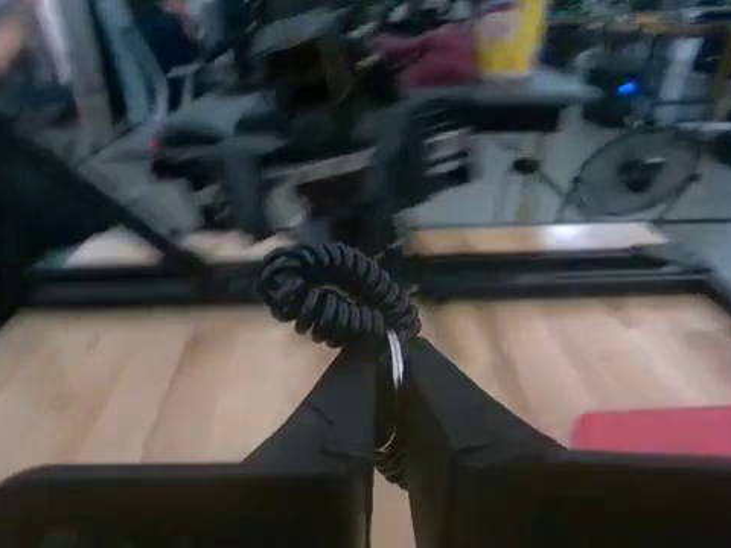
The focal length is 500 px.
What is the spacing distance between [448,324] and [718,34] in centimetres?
439.0

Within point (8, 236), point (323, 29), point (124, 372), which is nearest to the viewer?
point (323, 29)

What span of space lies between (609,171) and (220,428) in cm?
252.9

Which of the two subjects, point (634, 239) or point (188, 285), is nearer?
point (188, 285)

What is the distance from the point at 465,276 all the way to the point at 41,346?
1.388ft

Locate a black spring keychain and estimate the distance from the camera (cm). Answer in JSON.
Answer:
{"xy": [337, 294], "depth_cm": 10.7}

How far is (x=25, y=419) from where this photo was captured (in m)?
0.362

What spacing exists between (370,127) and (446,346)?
9.12 inches

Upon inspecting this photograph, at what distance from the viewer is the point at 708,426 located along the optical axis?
0.975ft

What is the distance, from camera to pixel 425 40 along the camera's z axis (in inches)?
31.21

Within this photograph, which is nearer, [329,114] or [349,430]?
[349,430]

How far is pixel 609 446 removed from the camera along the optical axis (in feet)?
0.922

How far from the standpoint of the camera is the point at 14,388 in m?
0.391

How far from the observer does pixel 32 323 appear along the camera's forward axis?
0.470 metres

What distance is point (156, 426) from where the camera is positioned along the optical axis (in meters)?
0.359

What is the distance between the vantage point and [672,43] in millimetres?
4000

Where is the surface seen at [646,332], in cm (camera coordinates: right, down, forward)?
(26.0, 5.5, 47.2)

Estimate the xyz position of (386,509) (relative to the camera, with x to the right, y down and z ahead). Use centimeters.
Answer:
(1.3, 14.7, 30.7)
